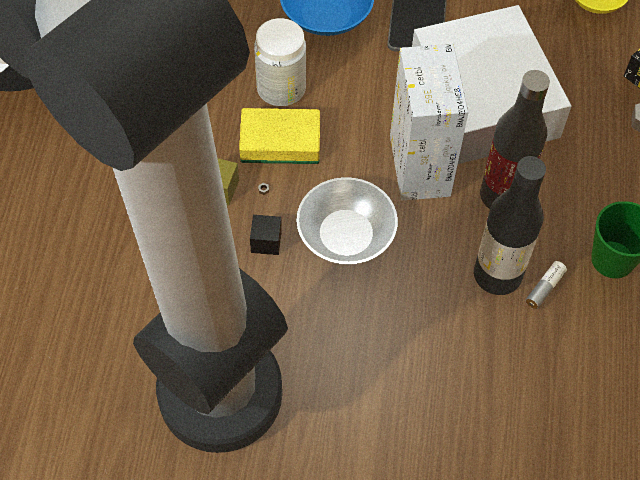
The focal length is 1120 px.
what depth is the spot at (501,26) at
147 centimetres.

what depth is the block at (265,234) at
135 centimetres.

what depth is the bottle at (511,231) at
123 centimetres.

what depth is the box at (427,121) at
127 centimetres.

